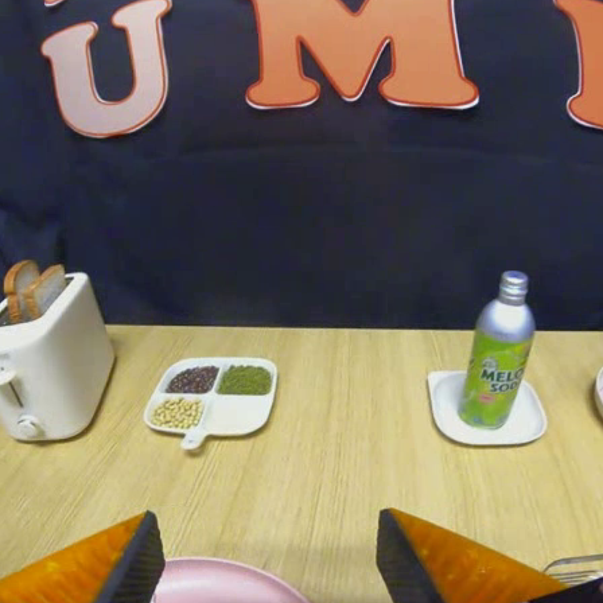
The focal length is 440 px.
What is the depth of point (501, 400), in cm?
41.3
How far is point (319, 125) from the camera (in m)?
0.592
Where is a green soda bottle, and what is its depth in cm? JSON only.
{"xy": [506, 319], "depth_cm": 37.7}
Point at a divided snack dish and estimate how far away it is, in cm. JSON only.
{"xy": [232, 413], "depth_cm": 50.7}
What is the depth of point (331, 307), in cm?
78.2
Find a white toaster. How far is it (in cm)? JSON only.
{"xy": [39, 360], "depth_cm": 42.4}
